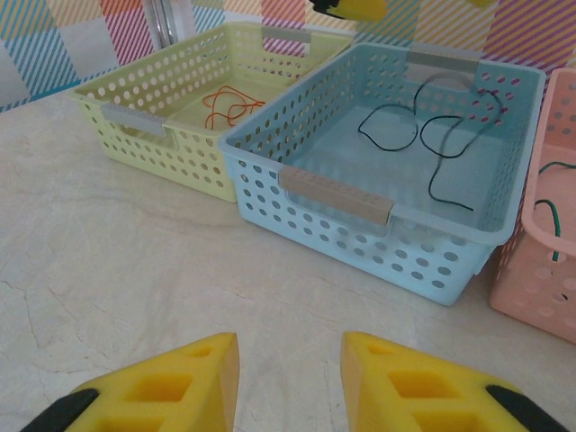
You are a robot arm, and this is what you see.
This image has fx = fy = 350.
sensor-to-point at (412, 59) distance: 42.0 centimeters
the point at (76, 358) range from camera: 23.5 centimeters
distance from the point at (412, 59) to the point at (285, 297): 33.0 centimeters
closest to lens, the point at (285, 297) or the point at (450, 166): the point at (285, 297)
the point at (139, 198) distance from viewpoint: 36.0 centimeters
range to the point at (38, 127): 48.3 centimeters
the point at (222, 225) distance to camera: 32.7 centimeters
